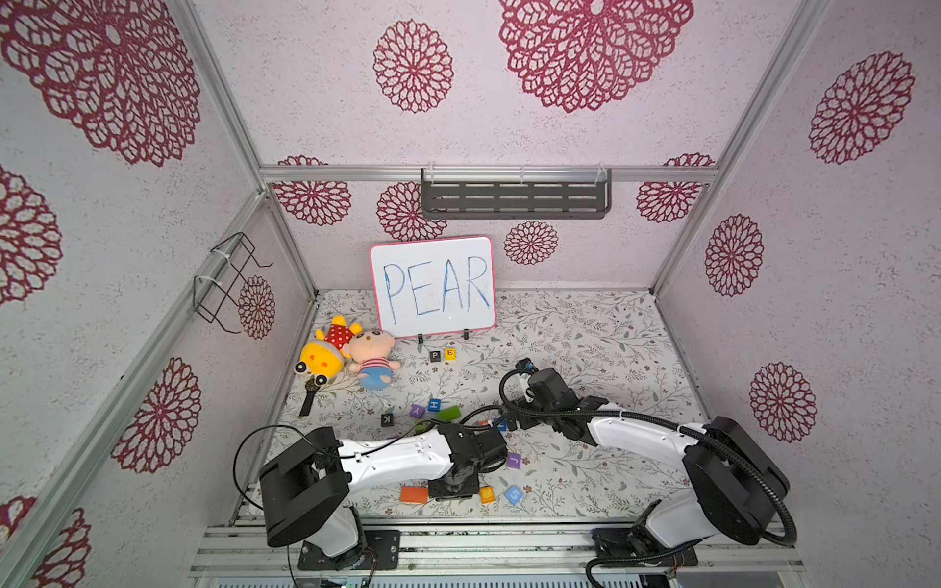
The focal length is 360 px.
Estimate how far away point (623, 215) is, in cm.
107.8
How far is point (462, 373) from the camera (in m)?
1.03
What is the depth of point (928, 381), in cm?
54.2
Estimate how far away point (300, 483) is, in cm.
46.3
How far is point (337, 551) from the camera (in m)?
0.61
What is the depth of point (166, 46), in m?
0.68
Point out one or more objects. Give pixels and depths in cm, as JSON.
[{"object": "pink framed whiteboard", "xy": [435, 286], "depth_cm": 106.2}, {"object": "yellow red plush toy", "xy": [323, 358], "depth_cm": 98.4}]
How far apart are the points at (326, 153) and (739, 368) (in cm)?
117.2
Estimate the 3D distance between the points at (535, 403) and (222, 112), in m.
0.95
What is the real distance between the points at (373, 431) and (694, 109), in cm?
108.9
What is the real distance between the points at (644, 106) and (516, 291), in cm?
61.3
